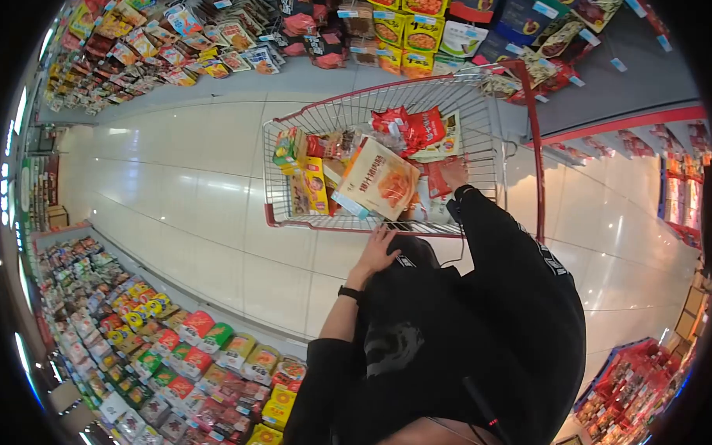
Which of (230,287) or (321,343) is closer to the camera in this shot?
(321,343)

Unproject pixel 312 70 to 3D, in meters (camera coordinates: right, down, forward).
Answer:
(-0.298, -1.027, 1.364)

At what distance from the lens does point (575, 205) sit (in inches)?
46.96

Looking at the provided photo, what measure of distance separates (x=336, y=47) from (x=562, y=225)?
6.357ft

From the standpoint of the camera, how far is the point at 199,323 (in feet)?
5.505

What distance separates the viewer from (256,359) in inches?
62.43

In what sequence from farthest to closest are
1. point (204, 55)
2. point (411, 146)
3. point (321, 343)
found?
point (204, 55) > point (411, 146) > point (321, 343)

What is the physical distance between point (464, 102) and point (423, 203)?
407mm

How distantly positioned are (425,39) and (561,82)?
2.430 ft

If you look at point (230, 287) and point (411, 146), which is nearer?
point (411, 146)

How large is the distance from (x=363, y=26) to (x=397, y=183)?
2.551 feet

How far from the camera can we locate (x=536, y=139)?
0.475 m

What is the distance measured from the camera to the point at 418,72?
1.139m

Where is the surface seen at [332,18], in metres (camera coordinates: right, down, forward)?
(-0.114, -0.968, 0.822)

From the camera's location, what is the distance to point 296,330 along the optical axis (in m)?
1.870

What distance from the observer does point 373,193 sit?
2.791 ft

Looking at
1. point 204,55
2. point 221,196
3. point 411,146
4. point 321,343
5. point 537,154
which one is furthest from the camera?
point 221,196

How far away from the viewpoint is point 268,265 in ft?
5.916

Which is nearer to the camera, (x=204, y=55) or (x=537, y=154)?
(x=537, y=154)

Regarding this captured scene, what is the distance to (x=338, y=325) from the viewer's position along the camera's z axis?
0.471 m

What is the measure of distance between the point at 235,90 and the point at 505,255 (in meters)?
2.077

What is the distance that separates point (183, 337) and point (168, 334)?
0.640 feet

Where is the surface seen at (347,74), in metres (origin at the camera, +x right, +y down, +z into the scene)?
(-0.055, -0.952, 1.322)
